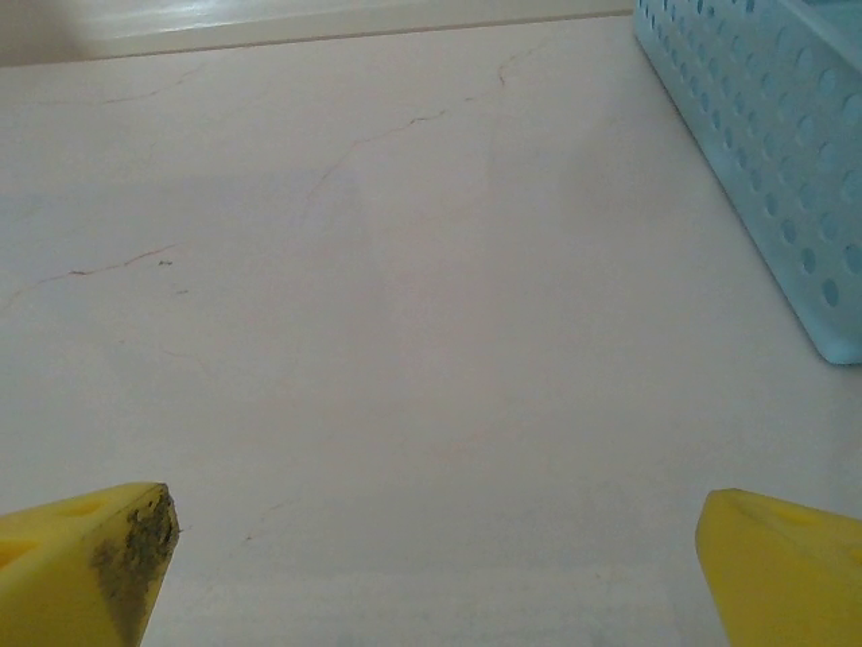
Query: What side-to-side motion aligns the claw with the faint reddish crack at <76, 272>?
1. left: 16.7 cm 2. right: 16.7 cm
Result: 1. left: 16.7 cm
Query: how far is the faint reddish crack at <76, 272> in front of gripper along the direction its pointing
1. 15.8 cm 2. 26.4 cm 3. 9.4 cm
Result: 1. 15.8 cm
